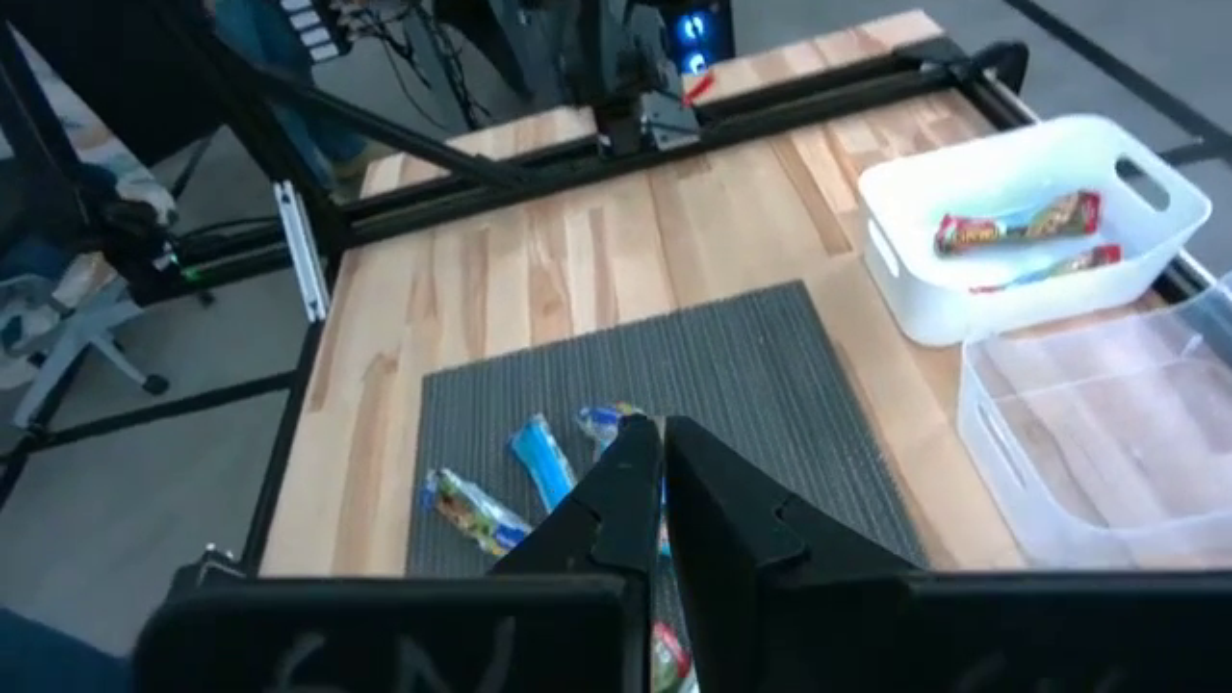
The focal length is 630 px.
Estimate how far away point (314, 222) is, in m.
0.716
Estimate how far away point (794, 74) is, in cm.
76.0
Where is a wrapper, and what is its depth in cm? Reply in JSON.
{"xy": [1067, 218], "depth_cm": 49.4}
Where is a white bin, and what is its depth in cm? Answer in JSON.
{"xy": [994, 176], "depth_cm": 50.9}
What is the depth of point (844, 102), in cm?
68.2
